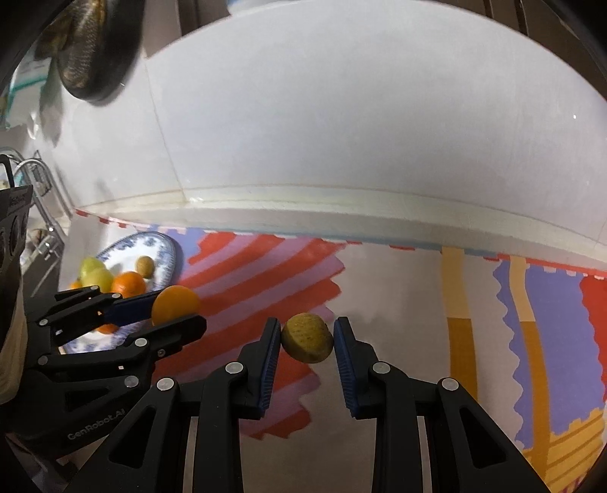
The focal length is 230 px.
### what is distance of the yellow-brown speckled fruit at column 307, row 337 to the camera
0.116 m.

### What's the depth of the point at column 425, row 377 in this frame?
0.140 m.

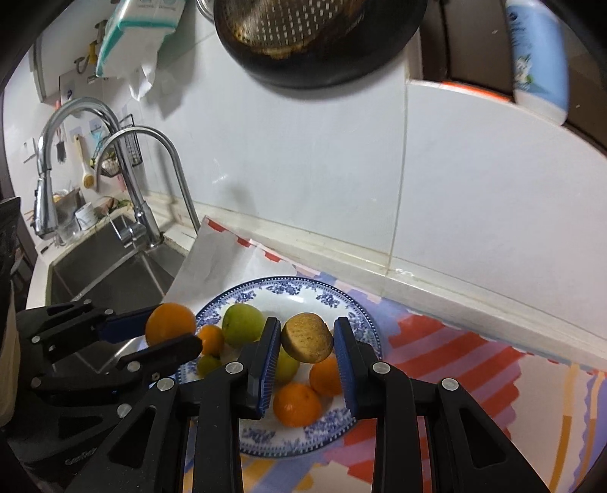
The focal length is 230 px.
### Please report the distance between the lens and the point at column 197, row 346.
0.128 m.

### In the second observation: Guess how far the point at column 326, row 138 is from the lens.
0.216 m.

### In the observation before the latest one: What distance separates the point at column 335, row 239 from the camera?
0.239 m.

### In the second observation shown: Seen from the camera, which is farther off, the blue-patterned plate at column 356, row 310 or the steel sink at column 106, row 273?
The steel sink.

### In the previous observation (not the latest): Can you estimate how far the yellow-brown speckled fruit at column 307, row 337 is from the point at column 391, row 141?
0.168 m.

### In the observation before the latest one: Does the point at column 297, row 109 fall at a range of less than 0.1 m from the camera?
No.

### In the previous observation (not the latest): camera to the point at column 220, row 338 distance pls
0.182 m.

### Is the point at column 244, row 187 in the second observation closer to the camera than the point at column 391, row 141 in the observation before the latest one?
No.

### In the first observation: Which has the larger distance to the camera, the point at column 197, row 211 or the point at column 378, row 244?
The point at column 197, row 211.

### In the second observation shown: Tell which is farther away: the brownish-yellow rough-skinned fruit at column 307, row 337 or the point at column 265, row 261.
The point at column 265, row 261.

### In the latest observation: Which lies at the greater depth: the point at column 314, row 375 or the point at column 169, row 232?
The point at column 169, row 232.

